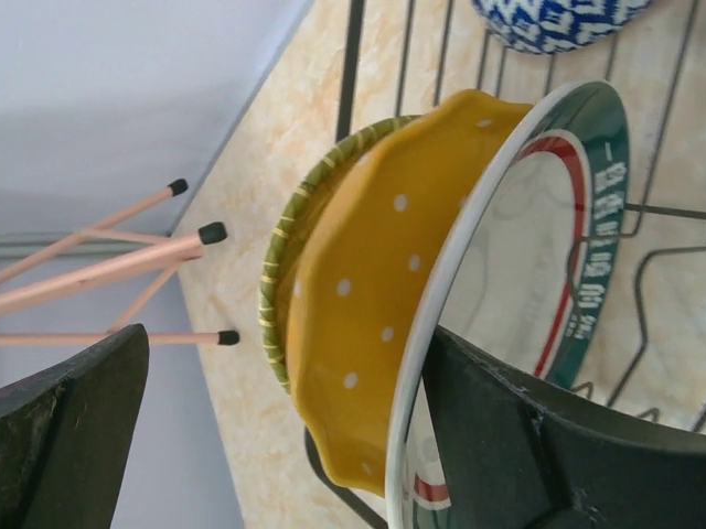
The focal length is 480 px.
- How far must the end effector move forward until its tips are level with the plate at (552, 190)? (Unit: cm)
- The plate at (552, 190) is 7.6 cm ahead.
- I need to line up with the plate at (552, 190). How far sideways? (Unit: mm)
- Maybe 114 mm to the right.
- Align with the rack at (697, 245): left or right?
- Going by the photo, right.
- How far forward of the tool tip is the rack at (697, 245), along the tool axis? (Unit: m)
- Close to 0.078 m.
